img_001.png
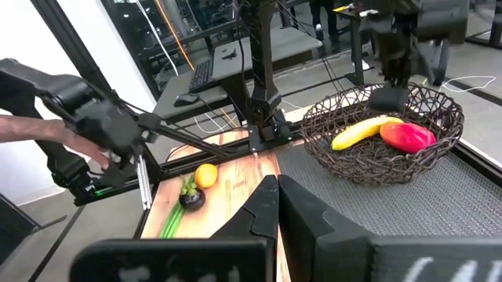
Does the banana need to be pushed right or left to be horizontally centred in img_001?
Left.
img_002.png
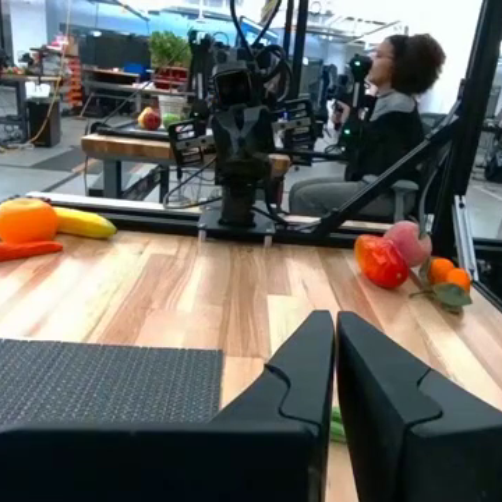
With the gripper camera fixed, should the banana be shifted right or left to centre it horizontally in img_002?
Right.
